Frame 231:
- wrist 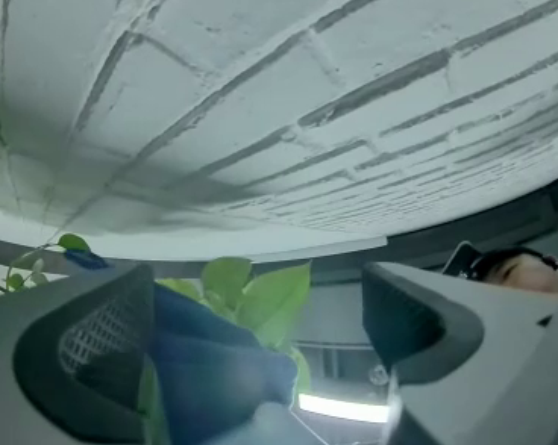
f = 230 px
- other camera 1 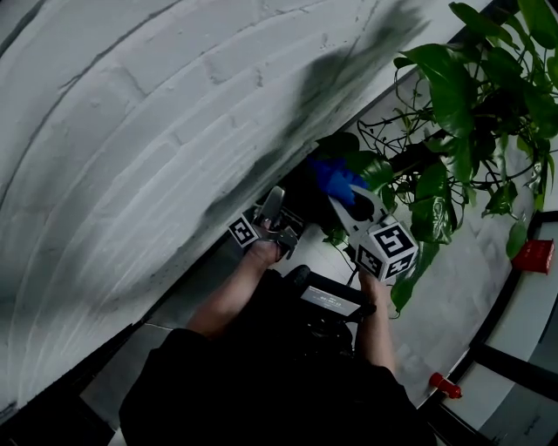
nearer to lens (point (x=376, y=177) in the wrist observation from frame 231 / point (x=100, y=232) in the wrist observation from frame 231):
point (x=376, y=177) in the wrist observation from frame 231
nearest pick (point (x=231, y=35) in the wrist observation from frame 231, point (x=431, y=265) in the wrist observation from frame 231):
point (x=231, y=35) in the wrist observation from frame 231
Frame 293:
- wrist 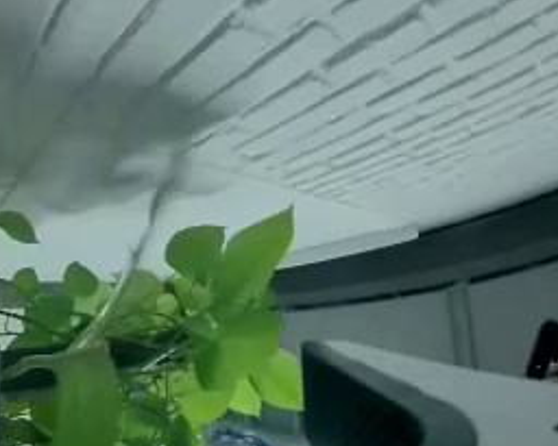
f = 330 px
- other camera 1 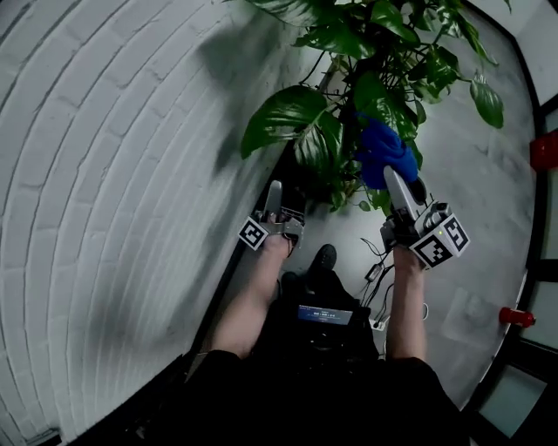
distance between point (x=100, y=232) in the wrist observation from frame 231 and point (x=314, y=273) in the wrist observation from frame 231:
246.1 centimeters
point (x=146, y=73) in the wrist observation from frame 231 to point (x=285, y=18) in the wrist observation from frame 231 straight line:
8.4 centimeters
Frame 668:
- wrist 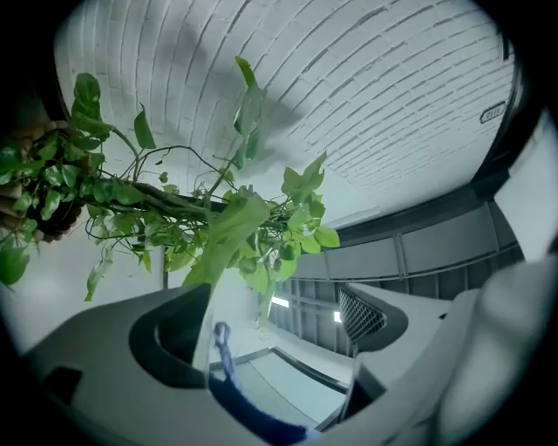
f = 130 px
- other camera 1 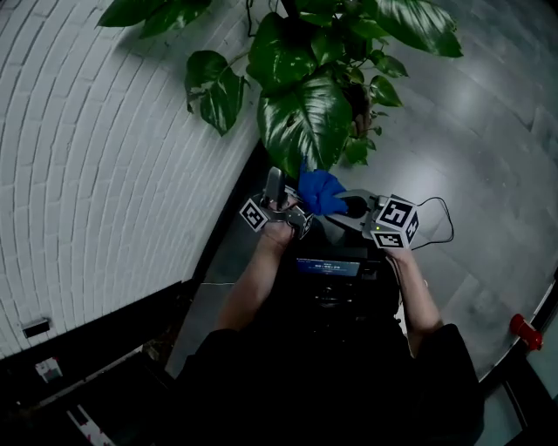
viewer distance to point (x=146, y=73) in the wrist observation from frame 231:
9.8 centimeters
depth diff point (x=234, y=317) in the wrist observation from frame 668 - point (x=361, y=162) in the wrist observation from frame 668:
304.3 centimeters
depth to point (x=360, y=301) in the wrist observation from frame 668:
6.3 centimeters
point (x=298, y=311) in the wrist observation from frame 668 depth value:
314.0 centimeters
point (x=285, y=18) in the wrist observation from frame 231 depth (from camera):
7.9 centimeters
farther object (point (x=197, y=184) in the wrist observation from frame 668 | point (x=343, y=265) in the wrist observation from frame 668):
point (x=343, y=265) in the wrist observation from frame 668
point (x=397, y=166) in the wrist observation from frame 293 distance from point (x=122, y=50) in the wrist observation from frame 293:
69.0 centimeters
